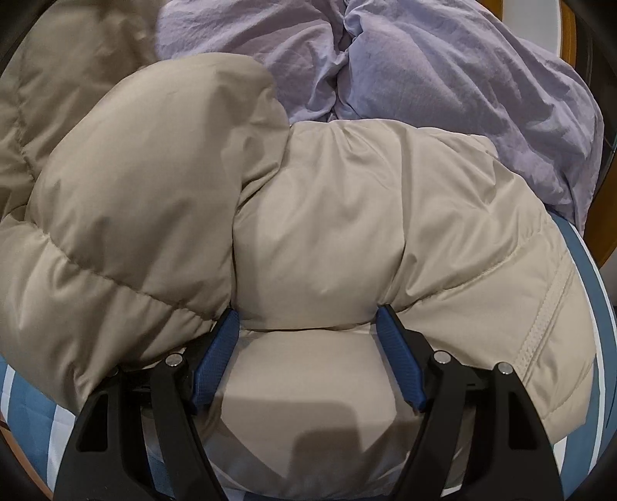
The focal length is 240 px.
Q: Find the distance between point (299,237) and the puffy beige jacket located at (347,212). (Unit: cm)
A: Approx. 2.6 cm
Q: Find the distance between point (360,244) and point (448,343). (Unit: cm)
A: Approx. 6.6 cm
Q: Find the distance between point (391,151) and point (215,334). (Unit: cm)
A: Approx. 13.4 cm
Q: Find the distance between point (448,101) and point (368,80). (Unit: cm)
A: Approx. 11.4 cm
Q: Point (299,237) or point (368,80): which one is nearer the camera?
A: Point (299,237)
